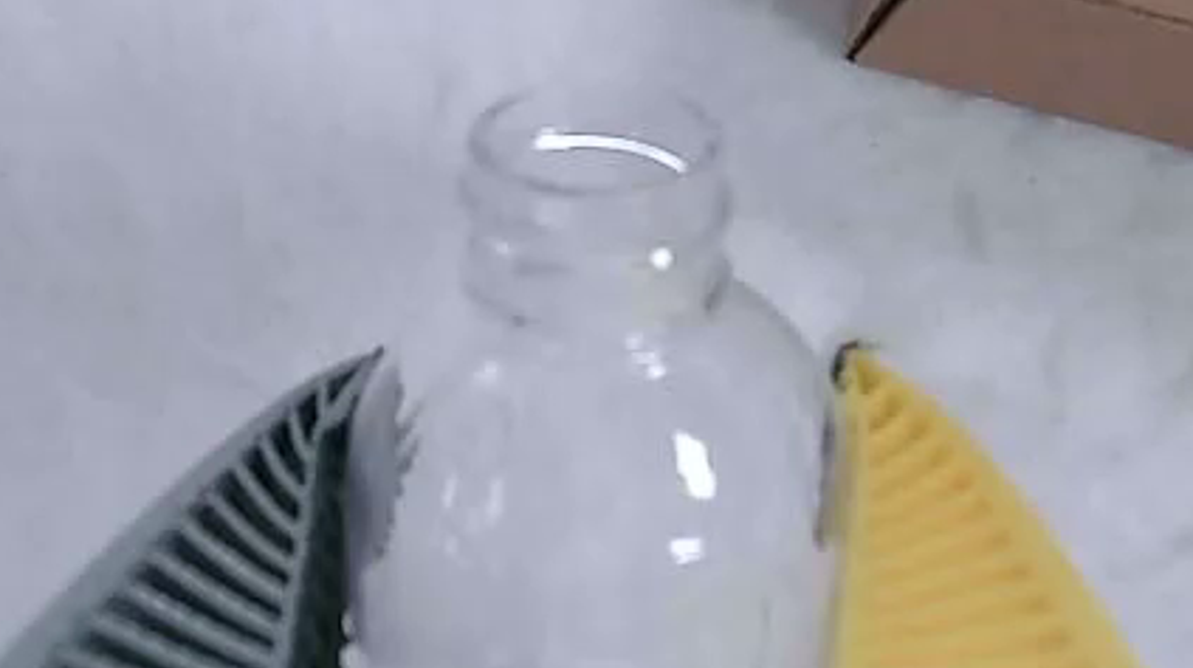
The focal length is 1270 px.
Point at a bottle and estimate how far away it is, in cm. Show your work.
Pixel: (593, 579)
Edges: (353, 480), (824, 480)
Span in the image = 824 - 353 = 471 px
Physical span ≈ 4.1 cm
Depth = focal length * physical span / span in the image = 1270 * 4.1 / 471 = 11.1 cm
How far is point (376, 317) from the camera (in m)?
0.199
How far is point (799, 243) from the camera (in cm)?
19.9
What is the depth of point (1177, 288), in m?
0.195
